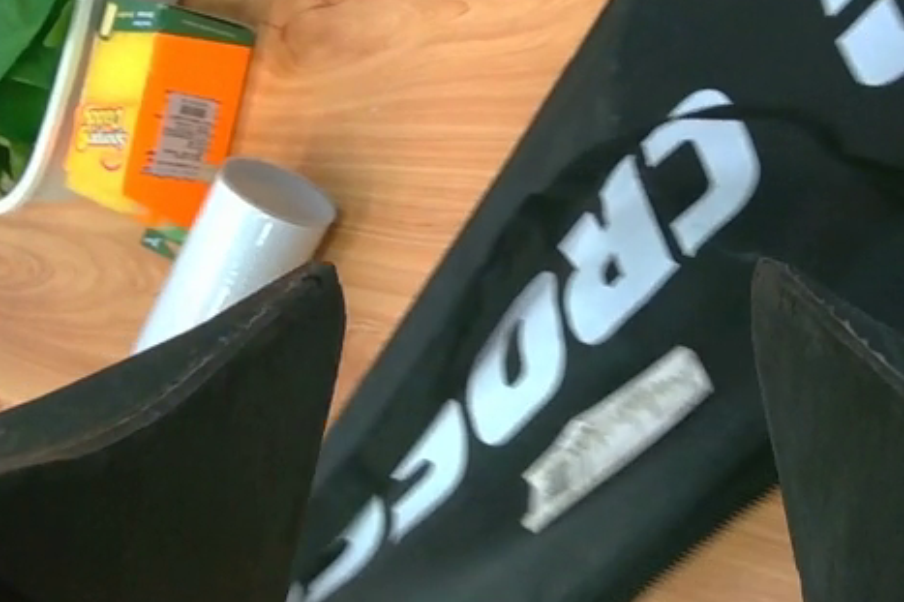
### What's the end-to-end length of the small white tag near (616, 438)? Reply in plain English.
It comes to about 2.4 inches.

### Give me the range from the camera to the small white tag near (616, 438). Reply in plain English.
Approximately 8.6 inches.

